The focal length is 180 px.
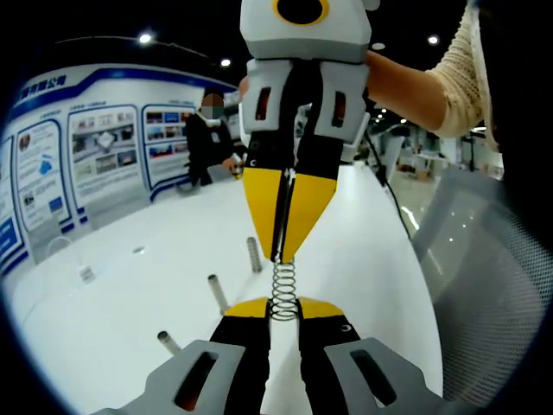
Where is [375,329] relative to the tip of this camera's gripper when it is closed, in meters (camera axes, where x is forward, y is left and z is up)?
(0.030, -0.098, -0.066)

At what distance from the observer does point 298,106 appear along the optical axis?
4.09 inches

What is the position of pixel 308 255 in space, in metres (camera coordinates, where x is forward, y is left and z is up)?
(0.308, -0.049, -0.074)

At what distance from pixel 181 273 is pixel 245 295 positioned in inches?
5.35

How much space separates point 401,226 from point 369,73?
0.376 meters

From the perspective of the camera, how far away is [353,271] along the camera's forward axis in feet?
0.818

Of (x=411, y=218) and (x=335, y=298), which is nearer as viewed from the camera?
(x=335, y=298)

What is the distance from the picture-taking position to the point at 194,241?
40.0 centimetres

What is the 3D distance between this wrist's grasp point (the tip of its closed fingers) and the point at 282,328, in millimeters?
88

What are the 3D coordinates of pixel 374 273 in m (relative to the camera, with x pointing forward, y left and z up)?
(0.234, -0.140, -0.090)

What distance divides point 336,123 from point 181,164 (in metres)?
2.592

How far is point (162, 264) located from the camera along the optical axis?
30.2 cm

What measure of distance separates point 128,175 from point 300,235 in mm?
2262

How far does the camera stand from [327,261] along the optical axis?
28.2 cm

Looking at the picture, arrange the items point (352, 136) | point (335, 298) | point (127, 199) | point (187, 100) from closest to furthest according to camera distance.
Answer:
point (352, 136) < point (335, 298) < point (127, 199) < point (187, 100)

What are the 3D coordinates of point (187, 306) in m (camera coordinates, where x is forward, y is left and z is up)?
(0.204, 0.125, -0.128)

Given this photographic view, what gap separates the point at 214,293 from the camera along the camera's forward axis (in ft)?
0.592

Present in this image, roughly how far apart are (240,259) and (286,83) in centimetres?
28.4

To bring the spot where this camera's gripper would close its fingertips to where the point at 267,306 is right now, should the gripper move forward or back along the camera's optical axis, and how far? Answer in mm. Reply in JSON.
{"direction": "back", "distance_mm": 25}

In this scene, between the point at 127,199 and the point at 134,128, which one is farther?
the point at 134,128

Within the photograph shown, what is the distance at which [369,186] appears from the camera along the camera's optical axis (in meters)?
0.745

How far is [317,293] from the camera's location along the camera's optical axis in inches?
8.56

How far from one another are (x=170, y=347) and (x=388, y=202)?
2.051ft

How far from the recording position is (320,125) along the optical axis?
8.9 cm

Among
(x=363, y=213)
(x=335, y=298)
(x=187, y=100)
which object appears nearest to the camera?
(x=335, y=298)

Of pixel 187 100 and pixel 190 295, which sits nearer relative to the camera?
pixel 190 295

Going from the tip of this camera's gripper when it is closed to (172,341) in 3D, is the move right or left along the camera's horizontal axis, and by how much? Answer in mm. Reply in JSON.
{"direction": "left", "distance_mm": 92}
